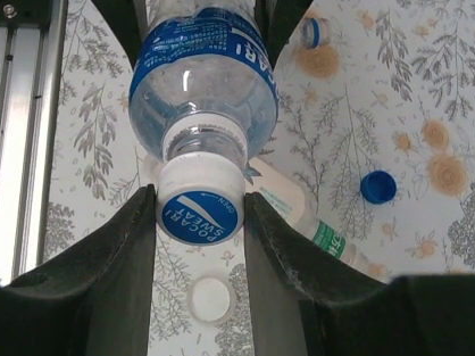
After turning the image a quarter turn clockwise, would the round white cap at (x=210, y=298) sit above or below the blue-topped cap at (x=377, y=184)? Above.
To tow the blue-topped cap at (x=377, y=184) farther from the round white cap at (x=210, y=298), which way should the robot drag it, right or left? Right.
